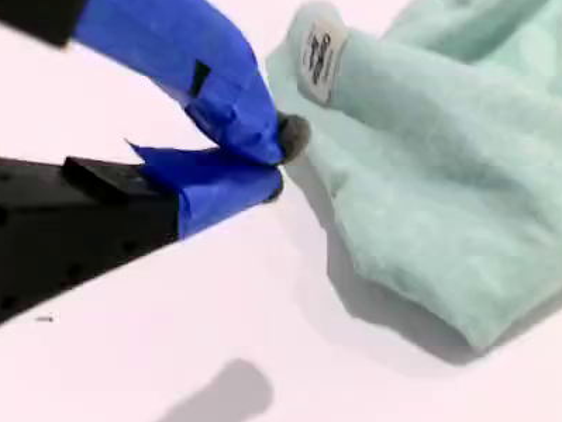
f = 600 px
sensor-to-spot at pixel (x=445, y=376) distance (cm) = 15.4
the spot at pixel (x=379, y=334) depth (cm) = 17.1
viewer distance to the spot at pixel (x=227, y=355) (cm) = 18.4
